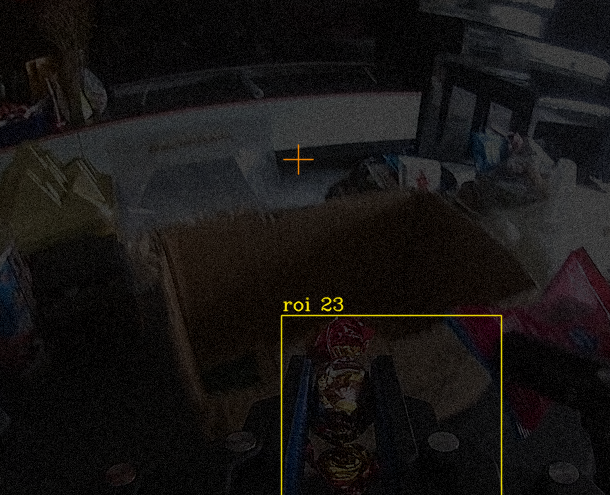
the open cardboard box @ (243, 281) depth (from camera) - 0.327 m
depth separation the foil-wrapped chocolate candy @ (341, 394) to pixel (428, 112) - 1.466 m
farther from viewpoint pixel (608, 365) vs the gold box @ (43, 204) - The gold box @ (43, 204)
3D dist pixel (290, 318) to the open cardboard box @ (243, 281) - 0.072 m
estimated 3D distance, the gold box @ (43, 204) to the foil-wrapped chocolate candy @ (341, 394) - 0.427 m
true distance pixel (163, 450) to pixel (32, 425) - 0.149 m
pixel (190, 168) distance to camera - 0.461 m
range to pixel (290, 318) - 0.373 m
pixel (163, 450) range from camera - 0.294 m
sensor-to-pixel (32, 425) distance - 0.295 m
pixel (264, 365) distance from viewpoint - 0.351 m
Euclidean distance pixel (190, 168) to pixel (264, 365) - 0.253 m
